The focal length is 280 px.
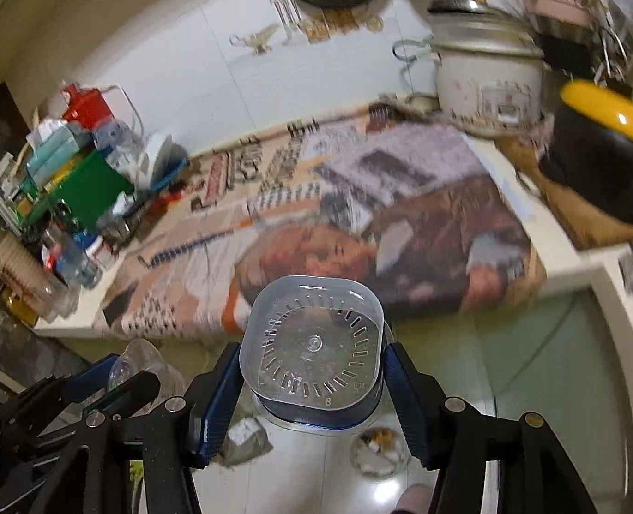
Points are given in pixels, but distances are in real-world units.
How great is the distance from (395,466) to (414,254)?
0.687 m

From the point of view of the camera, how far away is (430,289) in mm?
292

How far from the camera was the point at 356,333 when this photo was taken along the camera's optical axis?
103 mm

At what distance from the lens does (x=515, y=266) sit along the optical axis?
27.2cm

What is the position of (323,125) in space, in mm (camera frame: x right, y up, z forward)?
(19, 344, 685)

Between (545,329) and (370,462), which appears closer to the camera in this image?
(545,329)

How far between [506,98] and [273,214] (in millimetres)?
483

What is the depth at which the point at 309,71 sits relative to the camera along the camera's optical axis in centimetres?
60.0

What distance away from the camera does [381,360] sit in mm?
99

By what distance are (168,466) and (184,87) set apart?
84.0 centimetres

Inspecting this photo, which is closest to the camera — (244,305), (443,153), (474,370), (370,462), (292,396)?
(292,396)

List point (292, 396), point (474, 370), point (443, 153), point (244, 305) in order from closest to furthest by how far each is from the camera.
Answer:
point (292, 396) < point (244, 305) < point (443, 153) < point (474, 370)

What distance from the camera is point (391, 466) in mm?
639

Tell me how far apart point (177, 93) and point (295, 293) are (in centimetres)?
79.5

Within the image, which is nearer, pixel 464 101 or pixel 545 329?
pixel 545 329

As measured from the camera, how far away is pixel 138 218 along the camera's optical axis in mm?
583

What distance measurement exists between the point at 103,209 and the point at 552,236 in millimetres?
945

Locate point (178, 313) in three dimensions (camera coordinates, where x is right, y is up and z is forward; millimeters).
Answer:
(-205, -81, 382)

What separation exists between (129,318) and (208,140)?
0.559 m

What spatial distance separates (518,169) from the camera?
0.375 meters

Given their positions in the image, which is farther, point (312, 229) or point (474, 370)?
point (474, 370)

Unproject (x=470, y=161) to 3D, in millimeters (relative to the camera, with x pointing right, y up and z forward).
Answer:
(270, 172, 429)

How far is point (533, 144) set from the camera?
37.7cm
